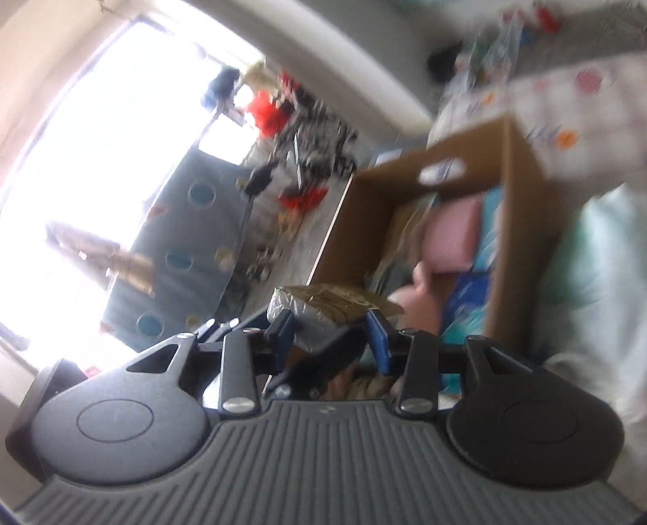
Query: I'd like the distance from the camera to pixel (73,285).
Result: About 188.9 cm
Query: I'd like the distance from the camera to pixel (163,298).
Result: About 226.9 cm
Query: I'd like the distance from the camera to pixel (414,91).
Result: About 156.7 cm
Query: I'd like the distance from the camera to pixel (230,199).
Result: About 265.3 cm
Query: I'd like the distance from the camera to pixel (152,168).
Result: About 237.8 cm
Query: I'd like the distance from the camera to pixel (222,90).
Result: About 244.9 cm
